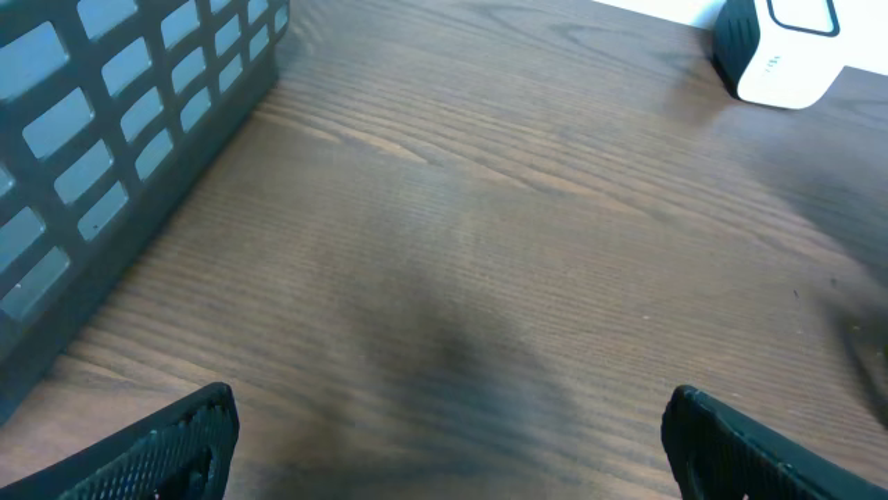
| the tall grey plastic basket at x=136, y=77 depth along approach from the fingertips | 113 millimeters. |
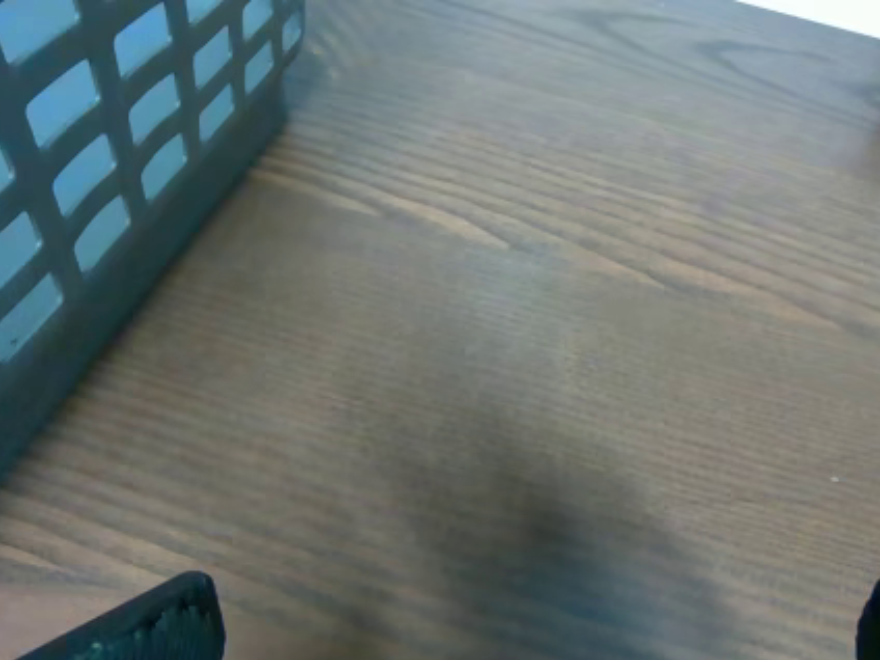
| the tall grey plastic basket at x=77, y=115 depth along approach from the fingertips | 113 millimeters. |
